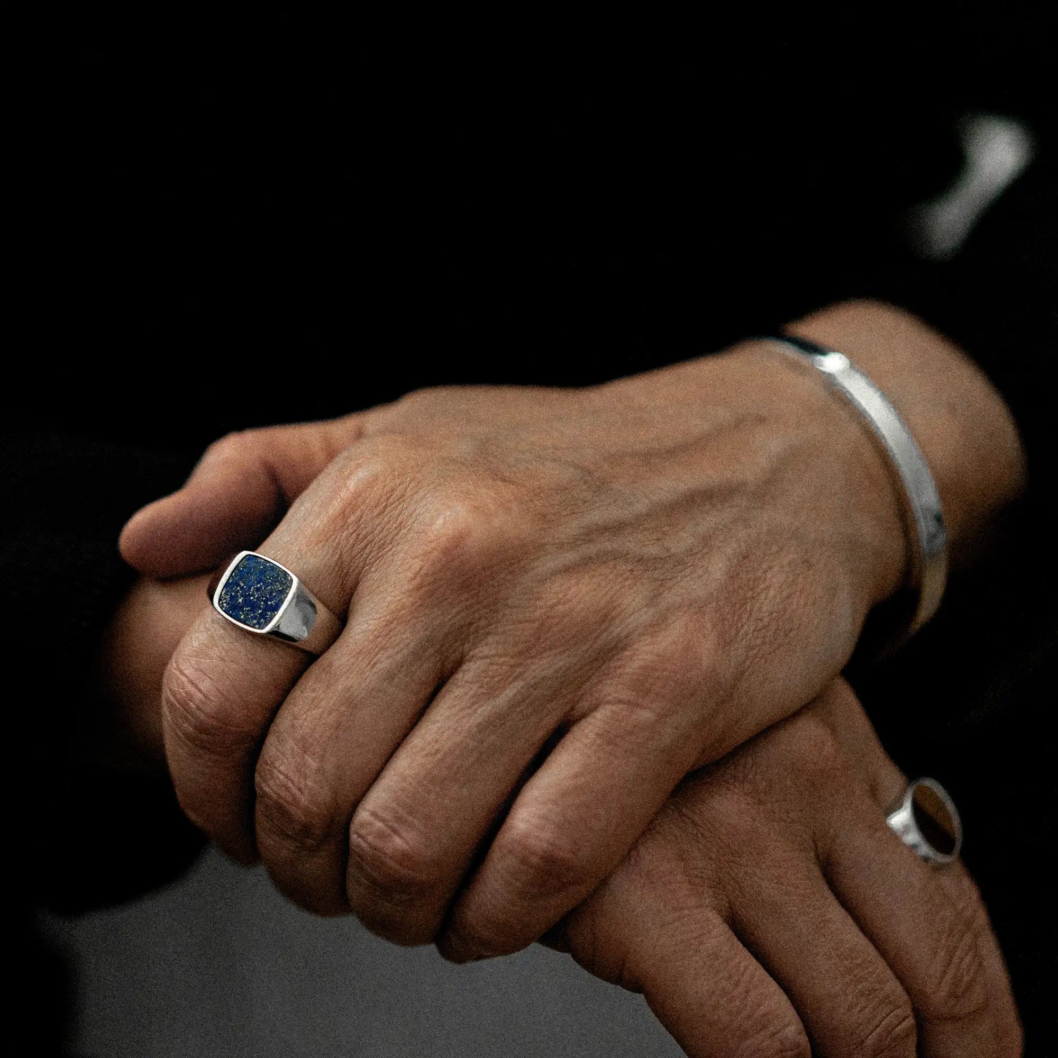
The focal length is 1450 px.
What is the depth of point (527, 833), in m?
0.223
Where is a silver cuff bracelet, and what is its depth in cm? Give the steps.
Pixel: (901, 467)
Opposite edges: (804, 338), (939, 603)
Size in the image = √((939 - 804)² + (603 - 338)²) = 297 px
True size ≈ 5.7 cm
Distance from the camera = focal length × true size / size in the image = 1450 × 5.7 / 297 = 27.8 cm
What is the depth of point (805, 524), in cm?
26.1
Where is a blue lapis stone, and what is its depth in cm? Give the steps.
Pixel: (255, 591)
Opposite edges: (231, 617), (278, 566)
Size in the image = √((278 - 231)² + (617 - 566)²) = 69 px
True size ≈ 1.1 cm
Distance from the camera = focal length × true size / size in the image = 1450 × 1.1 / 69 = 23.1 cm
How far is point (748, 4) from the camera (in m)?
0.332
